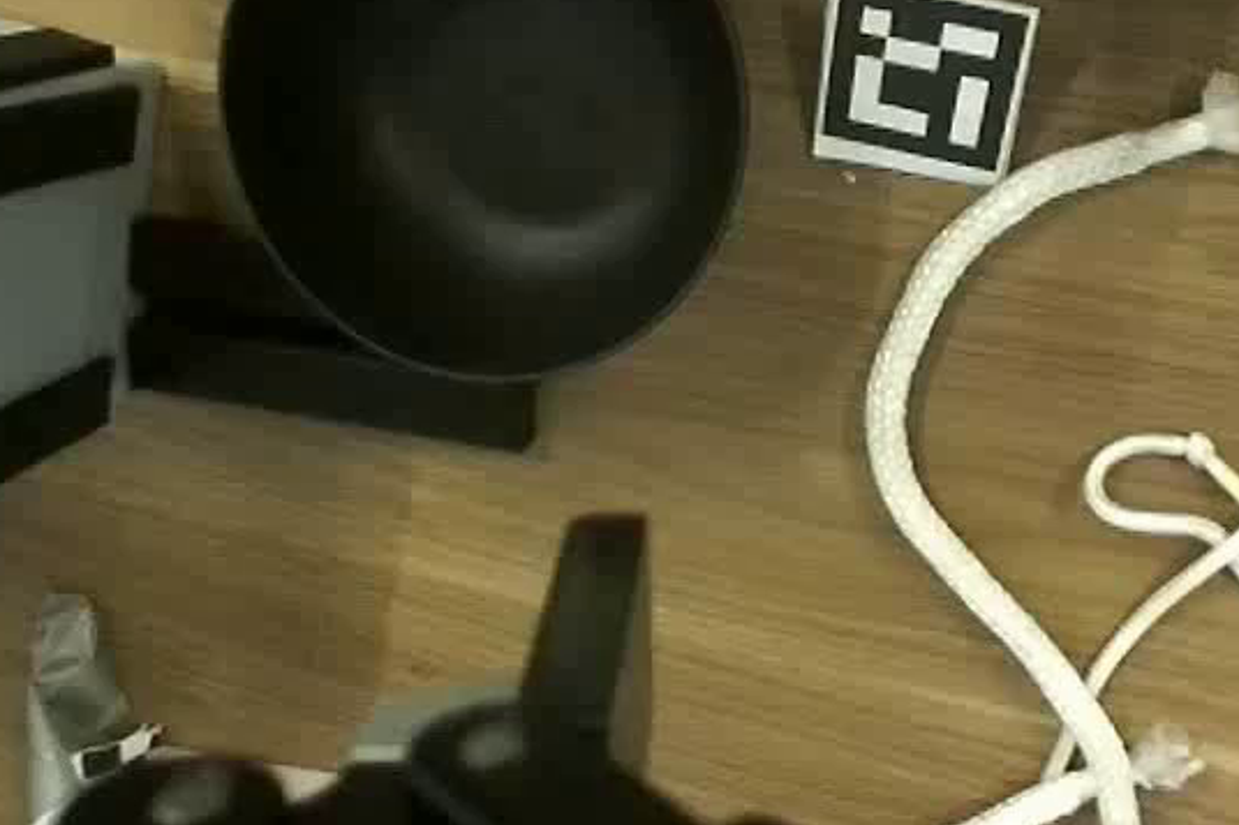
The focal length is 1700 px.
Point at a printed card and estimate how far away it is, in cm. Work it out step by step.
Location: (923, 77)
Endpoints: (821, 63), (1026, 98)
Size in the image = sqrt((1026 - 821)^2 + (98 - 63)^2) = 208 px
True size: about 6.7 cm
Distance = focal length * true size / size in the image = 1700 * 6.7 / 208 = 54.8 cm
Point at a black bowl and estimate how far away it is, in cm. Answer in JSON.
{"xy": [479, 93], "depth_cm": 58.2}
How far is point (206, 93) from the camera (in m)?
0.609
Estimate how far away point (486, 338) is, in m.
0.565
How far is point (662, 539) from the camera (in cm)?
63.1
